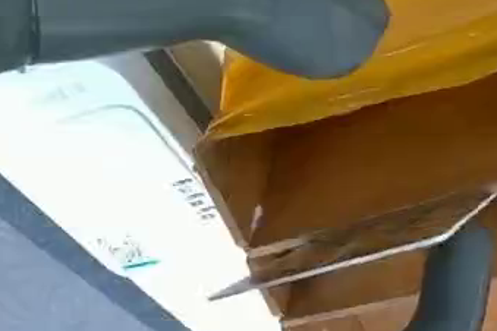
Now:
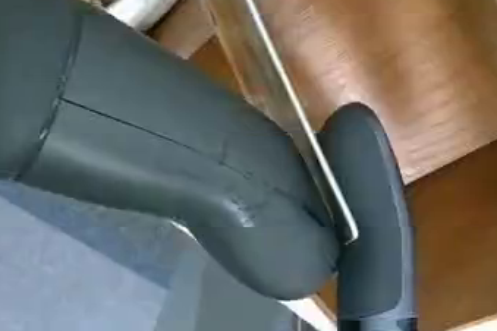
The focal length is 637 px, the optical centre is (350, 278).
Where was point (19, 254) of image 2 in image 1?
[30, 289]
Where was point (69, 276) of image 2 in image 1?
[75, 316]
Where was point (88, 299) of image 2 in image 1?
out of view
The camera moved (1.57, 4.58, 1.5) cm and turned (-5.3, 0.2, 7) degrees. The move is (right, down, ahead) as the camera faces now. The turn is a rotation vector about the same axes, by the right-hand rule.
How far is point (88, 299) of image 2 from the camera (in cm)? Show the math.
In image 1: out of view, so can't triangulate
Depth ≈ 190.0 cm
